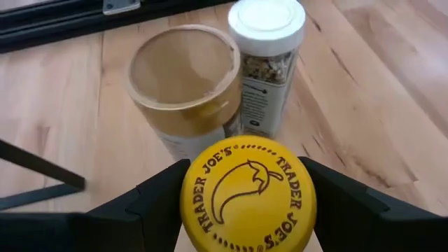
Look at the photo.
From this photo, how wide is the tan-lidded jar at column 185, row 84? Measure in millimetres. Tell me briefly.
Around 55mm, I'd say.

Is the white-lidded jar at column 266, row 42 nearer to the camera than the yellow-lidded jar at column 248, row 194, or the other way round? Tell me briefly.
Going with the yellow-lidded jar.

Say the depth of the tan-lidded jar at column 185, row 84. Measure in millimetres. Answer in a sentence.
That's 107mm.

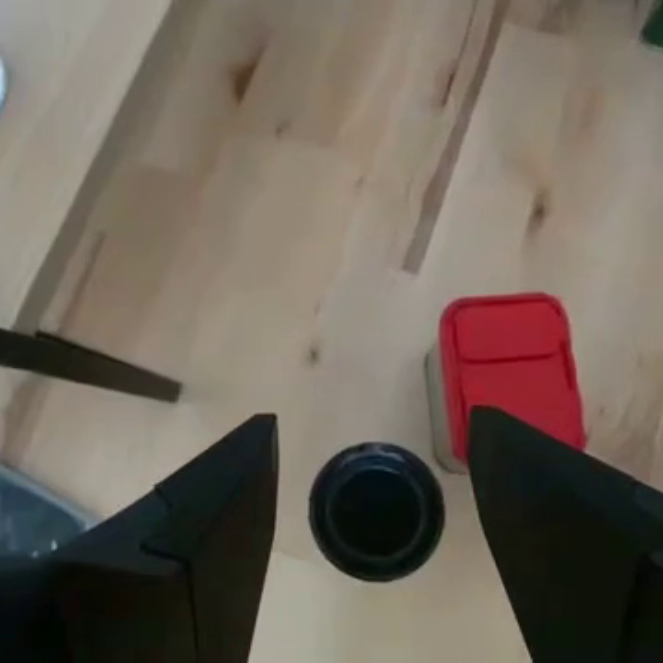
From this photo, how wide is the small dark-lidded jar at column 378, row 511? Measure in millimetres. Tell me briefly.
Around 44mm, I'd say.

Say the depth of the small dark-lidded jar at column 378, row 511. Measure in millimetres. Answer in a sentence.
That's 190mm.

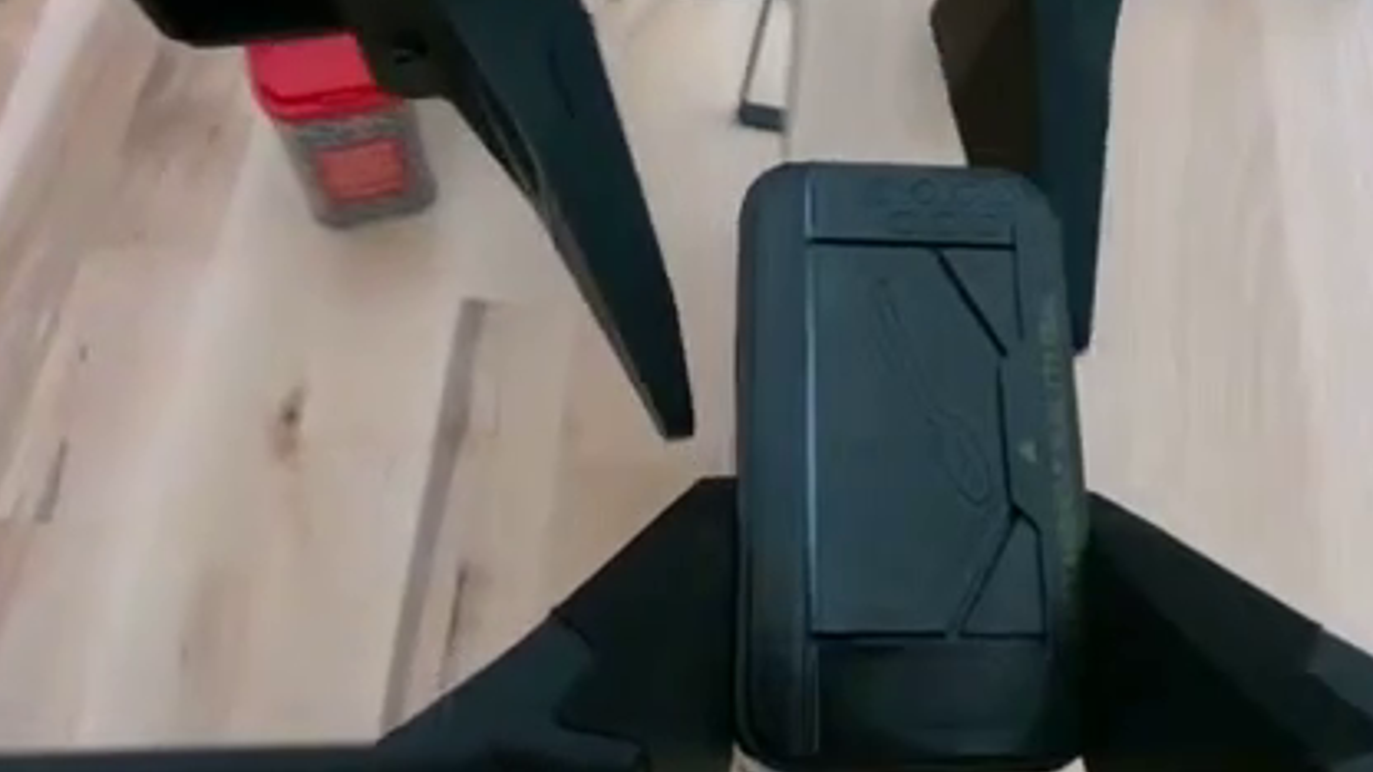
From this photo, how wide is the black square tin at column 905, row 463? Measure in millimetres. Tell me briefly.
Around 30mm, I'd say.

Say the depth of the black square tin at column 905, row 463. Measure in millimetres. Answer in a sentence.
That's 94mm.

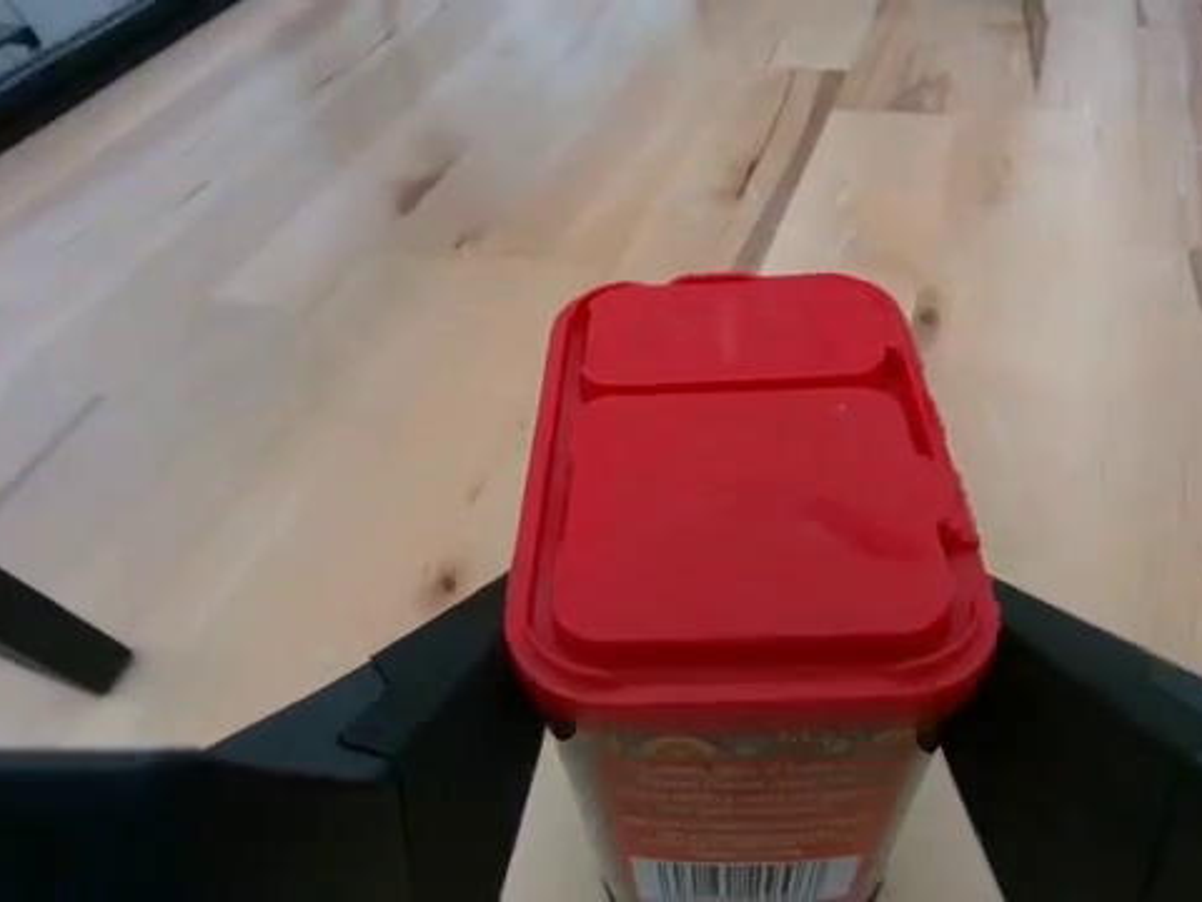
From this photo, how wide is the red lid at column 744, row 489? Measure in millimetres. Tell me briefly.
Around 45mm, I'd say.

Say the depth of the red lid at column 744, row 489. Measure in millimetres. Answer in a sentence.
That's 82mm.

